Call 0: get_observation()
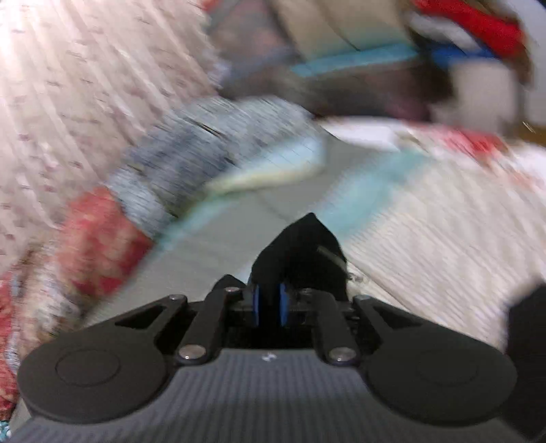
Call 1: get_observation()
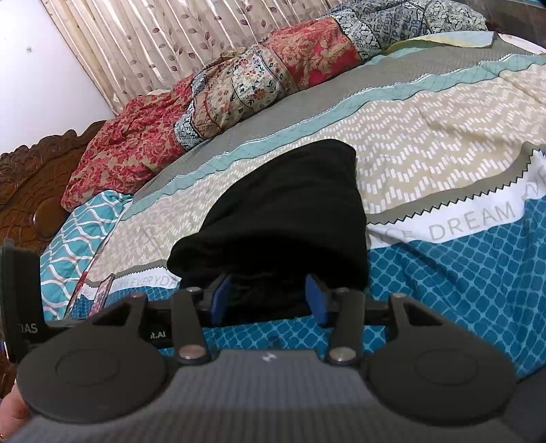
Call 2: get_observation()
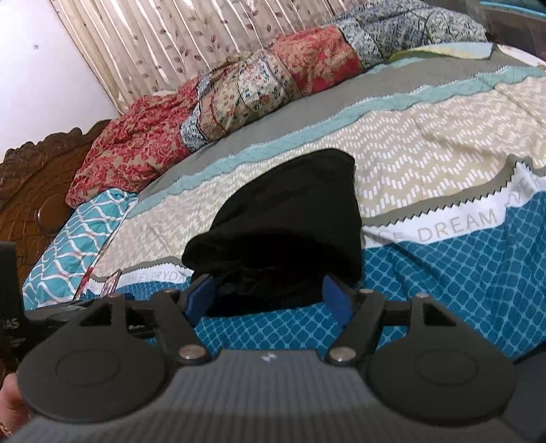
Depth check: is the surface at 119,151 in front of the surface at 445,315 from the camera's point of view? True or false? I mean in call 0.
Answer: False.
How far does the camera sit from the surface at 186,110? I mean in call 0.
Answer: 760 millimeters.
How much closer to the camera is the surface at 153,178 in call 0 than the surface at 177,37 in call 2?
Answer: 551 millimeters.
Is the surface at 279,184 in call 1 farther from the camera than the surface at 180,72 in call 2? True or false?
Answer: False.
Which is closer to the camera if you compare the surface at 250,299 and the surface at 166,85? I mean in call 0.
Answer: The surface at 250,299.
